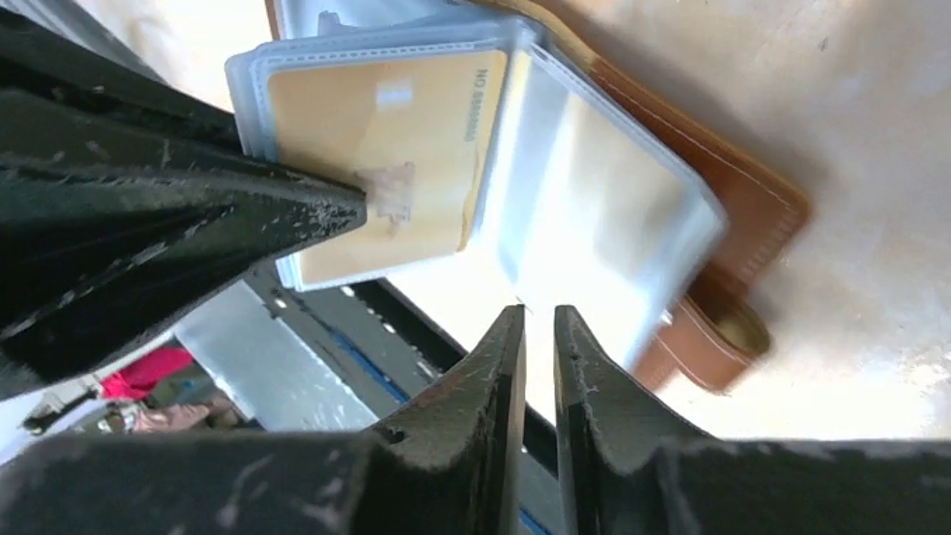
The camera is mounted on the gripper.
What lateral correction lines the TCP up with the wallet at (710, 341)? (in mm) right 42
